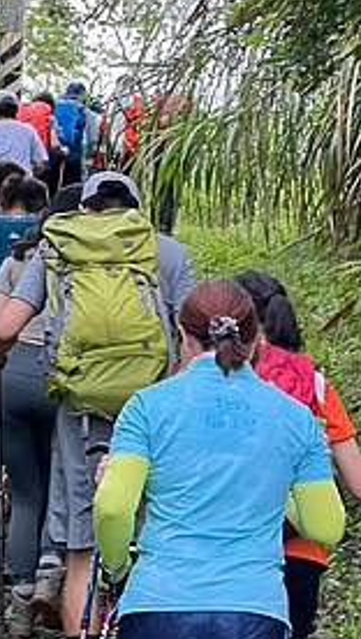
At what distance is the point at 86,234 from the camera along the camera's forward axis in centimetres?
612

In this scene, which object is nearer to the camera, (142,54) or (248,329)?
(248,329)

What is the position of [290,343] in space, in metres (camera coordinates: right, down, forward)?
(0.31, 0.07, 5.11)

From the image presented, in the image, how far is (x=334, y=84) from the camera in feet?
41.8

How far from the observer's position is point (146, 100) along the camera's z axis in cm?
1205

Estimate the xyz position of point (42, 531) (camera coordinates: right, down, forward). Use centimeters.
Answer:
(-54, 82, 697)

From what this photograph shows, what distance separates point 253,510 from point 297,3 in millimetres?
5161

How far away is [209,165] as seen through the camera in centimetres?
1177

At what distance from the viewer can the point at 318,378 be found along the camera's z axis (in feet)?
16.5

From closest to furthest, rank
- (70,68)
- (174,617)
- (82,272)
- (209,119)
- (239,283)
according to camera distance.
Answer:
(174,617), (239,283), (82,272), (209,119), (70,68)

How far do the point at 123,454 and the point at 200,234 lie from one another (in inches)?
479

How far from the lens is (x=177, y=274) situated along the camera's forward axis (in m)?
6.30

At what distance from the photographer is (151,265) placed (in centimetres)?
617

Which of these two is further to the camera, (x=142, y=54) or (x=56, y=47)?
(x=56, y=47)

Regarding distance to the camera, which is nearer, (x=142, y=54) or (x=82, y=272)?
(x=82, y=272)

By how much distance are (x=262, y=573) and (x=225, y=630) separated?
0.55 ft

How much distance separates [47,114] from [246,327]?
9977 mm

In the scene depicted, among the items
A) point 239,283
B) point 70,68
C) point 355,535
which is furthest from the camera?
point 70,68

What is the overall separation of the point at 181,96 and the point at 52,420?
17.3ft

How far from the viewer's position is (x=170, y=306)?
6.28 metres

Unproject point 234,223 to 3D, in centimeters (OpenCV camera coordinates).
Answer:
(39, -70, 1297)

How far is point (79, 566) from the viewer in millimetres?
6404

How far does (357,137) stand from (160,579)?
9012 millimetres
